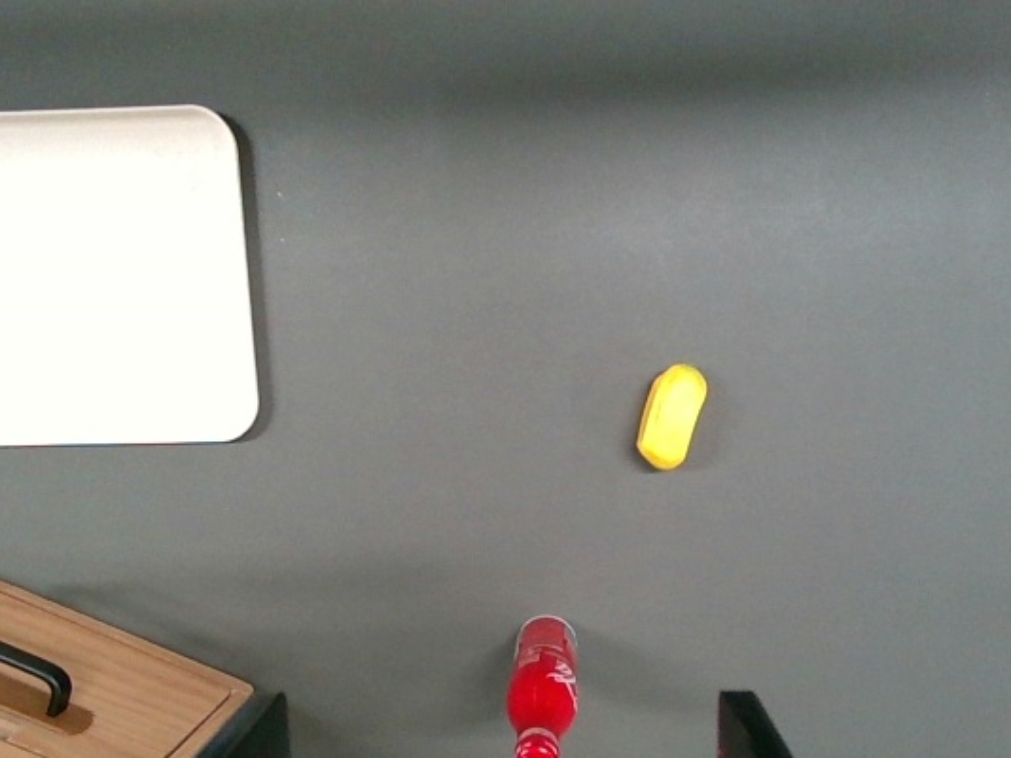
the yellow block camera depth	568 millimetres.
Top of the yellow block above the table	43 millimetres.
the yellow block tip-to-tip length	83 millimetres.
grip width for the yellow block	43 millimetres.
